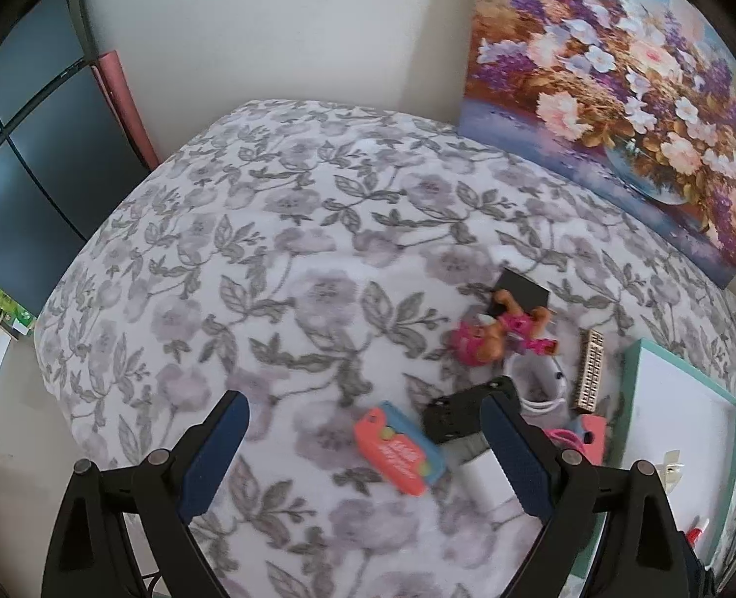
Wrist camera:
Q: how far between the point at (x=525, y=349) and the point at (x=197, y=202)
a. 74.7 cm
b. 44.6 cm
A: b. 44.6 cm
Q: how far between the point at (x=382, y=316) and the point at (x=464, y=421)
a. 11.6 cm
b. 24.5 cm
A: a. 11.6 cm
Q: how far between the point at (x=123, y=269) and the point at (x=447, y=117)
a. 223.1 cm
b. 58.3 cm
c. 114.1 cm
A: b. 58.3 cm
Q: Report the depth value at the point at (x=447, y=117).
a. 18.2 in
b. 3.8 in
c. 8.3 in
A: a. 18.2 in
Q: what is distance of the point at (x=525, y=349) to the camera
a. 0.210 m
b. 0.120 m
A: a. 0.210 m
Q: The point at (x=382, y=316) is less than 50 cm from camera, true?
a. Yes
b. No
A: a. Yes
